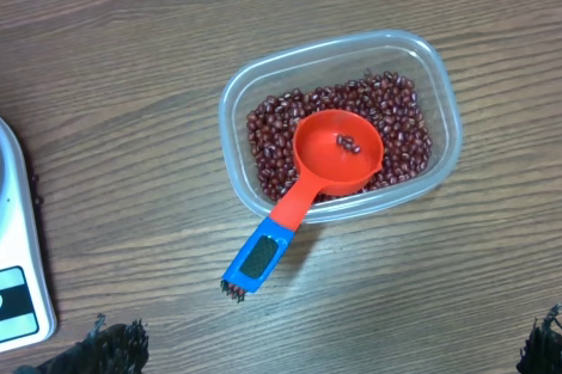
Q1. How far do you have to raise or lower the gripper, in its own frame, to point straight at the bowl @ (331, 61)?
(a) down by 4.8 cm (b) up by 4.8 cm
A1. (b)

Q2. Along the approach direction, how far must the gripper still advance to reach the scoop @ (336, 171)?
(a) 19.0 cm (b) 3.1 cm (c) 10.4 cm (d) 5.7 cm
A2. (a)

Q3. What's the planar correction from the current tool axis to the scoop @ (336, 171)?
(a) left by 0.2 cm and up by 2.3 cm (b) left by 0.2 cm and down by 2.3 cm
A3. (b)

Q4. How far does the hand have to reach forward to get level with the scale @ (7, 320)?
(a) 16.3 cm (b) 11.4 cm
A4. (a)

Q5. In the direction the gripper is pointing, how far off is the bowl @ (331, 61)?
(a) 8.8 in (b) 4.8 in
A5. (a)

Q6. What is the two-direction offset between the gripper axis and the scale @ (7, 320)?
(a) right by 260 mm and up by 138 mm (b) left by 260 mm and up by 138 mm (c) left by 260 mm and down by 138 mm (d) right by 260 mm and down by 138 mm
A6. (c)

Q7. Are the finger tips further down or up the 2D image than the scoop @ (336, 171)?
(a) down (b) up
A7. (a)

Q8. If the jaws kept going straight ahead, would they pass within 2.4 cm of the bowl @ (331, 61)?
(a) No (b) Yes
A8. (a)

